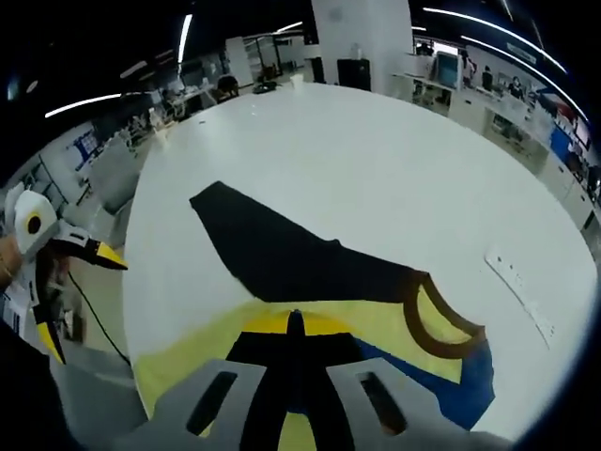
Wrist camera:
Estimate how far from the lens pixel <412, 124> is. Answer in millimetres. Reply in plain English. Answer: Somewhere near 503 millimeters.
From pixel <418, 300>, how far is pixel <460, 265> (millimetres)? Reply in plain English. Answer: Somewhere around 95 millimeters.
Which of pixel <407, 305> and pixel <363, 69> is at the front, depth-wise? Reply in plain English. Answer: Going with pixel <407, 305>.
Could you tell me how far apart pixel <412, 124> and pixel <190, 322> really are (millimetres)? Reply in plain English. Answer: 754 millimeters or so.
Looking at this photo, is pixel <190, 322> farther from the camera than pixel <418, 300>? Write 1 for yes and 0 for no. Answer: 1
Based on this photo, what's the distance between pixel <363, 69> and pixel <202, 103> (millimetres)? Reply in plain English. Answer: About 4179 millimeters, straight-line.
